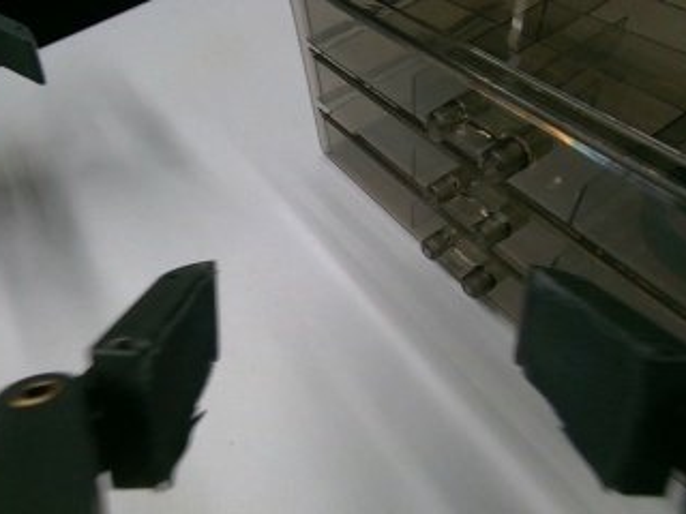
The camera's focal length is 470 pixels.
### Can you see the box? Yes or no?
yes

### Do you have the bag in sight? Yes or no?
no

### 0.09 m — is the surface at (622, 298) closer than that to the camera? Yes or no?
no

